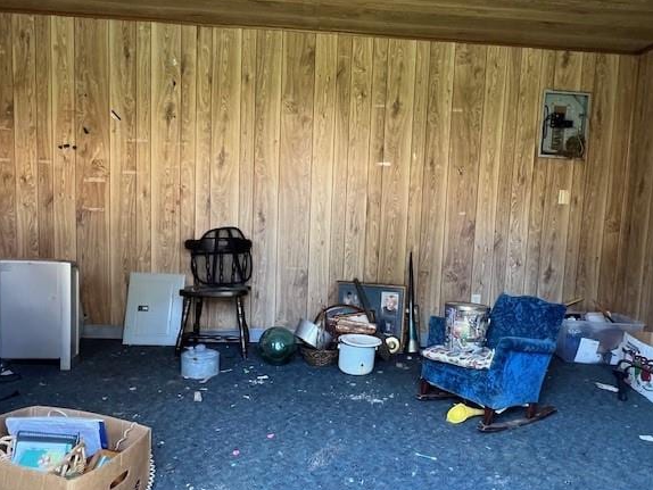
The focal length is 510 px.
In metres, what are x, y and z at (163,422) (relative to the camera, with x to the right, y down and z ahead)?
(-0.82, 0.90, 2.57)

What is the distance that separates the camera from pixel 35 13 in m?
3.70

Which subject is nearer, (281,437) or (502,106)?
(281,437)

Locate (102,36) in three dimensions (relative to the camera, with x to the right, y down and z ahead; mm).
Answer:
(-1644, -1532, 3772)

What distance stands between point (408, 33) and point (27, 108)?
288cm

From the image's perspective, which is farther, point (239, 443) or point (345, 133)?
point (345, 133)

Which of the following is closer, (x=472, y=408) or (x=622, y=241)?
(x=472, y=408)

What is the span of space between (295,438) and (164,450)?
1.96 feet

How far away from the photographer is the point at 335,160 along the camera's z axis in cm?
395

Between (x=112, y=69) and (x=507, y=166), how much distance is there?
314cm

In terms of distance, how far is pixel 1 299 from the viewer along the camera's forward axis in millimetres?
3228

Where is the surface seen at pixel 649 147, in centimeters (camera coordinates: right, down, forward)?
(251, -76, 387)

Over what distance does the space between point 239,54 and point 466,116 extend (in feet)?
5.99

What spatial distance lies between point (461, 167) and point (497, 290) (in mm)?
1060

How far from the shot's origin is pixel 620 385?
3.06 meters

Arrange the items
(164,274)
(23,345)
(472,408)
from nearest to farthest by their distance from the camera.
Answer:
(472,408) → (23,345) → (164,274)

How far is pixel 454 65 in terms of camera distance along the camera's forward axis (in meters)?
3.94

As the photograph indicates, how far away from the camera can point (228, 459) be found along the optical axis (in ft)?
7.29

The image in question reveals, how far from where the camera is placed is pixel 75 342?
3373mm

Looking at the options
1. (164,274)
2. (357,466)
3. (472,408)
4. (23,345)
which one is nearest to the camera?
(357,466)

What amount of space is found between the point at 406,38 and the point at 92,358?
328 centimetres

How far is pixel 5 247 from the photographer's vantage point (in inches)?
153

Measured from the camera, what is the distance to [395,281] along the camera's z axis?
4068mm
